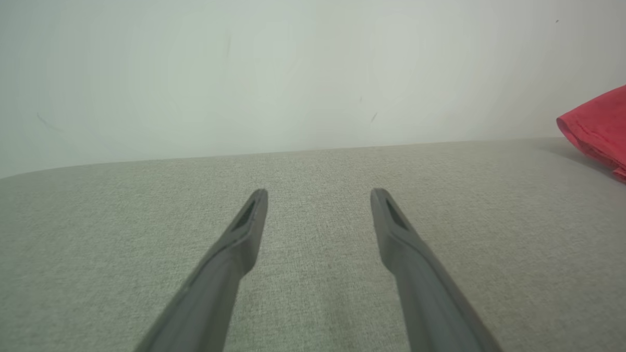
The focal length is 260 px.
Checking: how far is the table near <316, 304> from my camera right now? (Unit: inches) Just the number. 5.8
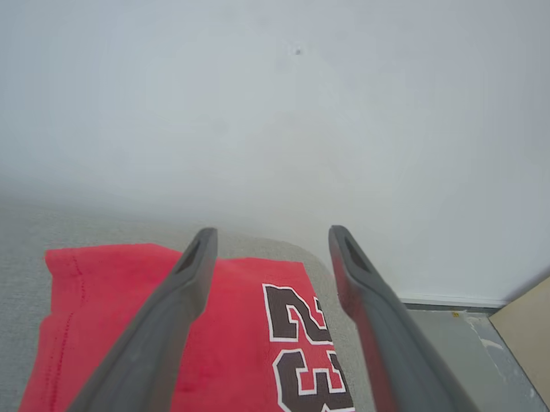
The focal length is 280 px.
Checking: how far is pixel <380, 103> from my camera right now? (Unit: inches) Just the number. 16.3
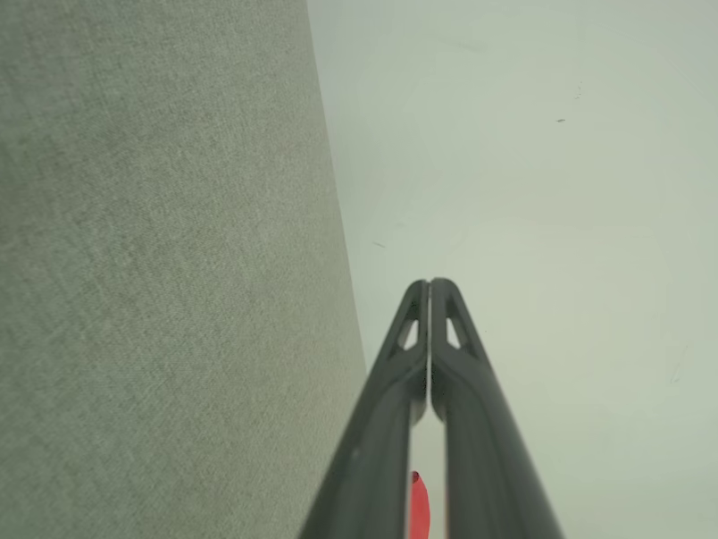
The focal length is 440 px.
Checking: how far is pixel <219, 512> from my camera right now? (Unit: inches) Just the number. 9.7
